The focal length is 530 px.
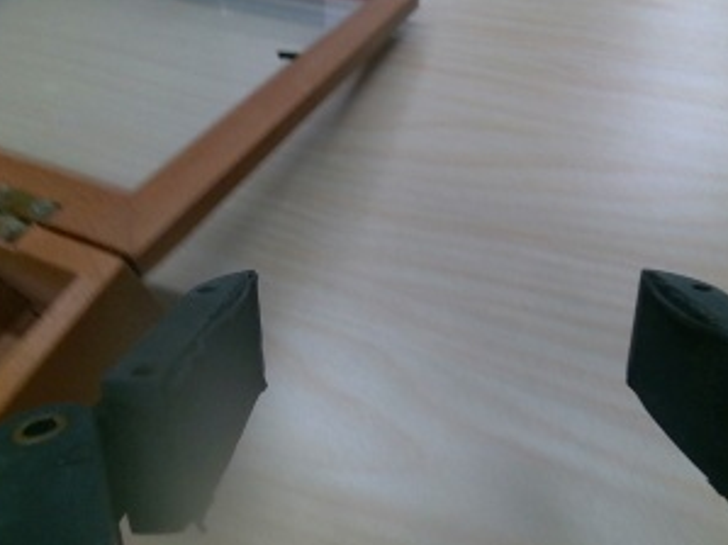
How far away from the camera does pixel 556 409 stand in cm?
14.8

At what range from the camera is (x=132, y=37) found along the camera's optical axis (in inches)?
10.86

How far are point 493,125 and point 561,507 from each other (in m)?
0.146

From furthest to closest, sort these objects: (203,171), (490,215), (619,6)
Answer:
1. (619,6)
2. (490,215)
3. (203,171)

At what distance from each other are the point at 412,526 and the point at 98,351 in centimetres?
9.0

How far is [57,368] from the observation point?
12.2 centimetres

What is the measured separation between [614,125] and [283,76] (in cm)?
13.3

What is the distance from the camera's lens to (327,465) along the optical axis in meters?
0.147

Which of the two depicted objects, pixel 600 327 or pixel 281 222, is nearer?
pixel 600 327

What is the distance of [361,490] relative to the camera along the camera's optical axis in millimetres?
143

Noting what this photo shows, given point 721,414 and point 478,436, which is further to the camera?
point 478,436

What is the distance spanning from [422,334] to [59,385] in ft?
0.317

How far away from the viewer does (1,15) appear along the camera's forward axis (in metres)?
0.299

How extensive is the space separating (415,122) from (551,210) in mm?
70

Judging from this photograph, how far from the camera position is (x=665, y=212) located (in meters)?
0.182

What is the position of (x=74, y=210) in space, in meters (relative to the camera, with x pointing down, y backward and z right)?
(-0.017, -0.146, -0.077)

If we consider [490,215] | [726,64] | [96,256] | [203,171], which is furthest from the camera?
[726,64]

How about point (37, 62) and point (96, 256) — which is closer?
point (96, 256)

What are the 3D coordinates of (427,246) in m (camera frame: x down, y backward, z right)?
(-0.009, -0.185, 0.022)

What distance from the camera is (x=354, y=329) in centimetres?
17.0

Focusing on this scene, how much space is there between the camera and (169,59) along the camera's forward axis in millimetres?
262

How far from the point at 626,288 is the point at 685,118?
9.2 cm

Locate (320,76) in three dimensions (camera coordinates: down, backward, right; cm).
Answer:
(-7.1, -19.3, -1.6)
